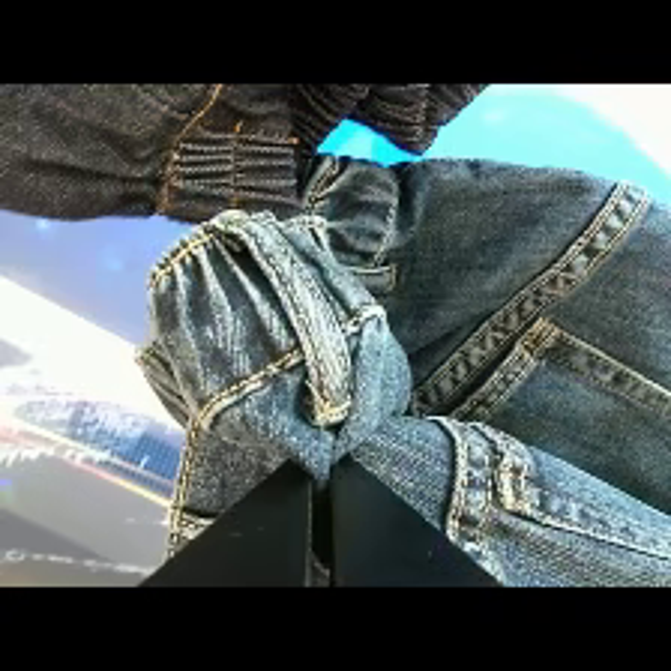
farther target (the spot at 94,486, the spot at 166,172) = The spot at 94,486
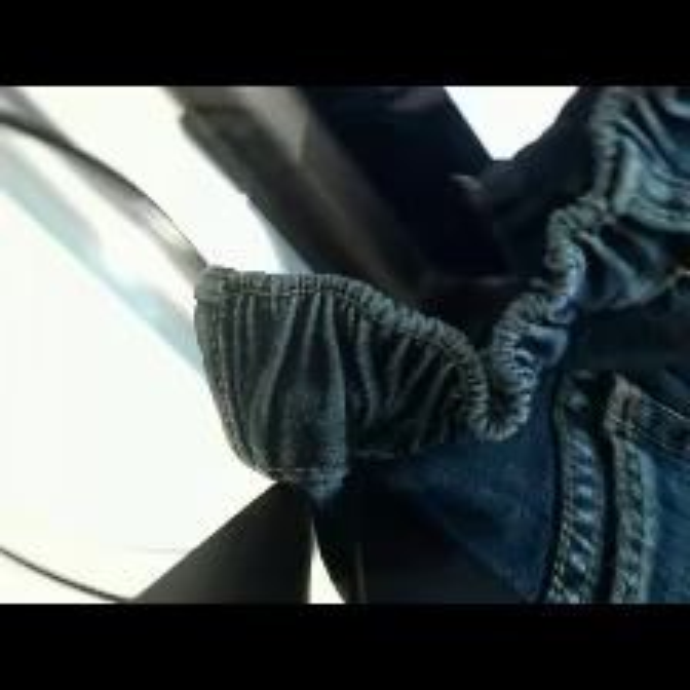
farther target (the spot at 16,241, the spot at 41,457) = The spot at 41,457
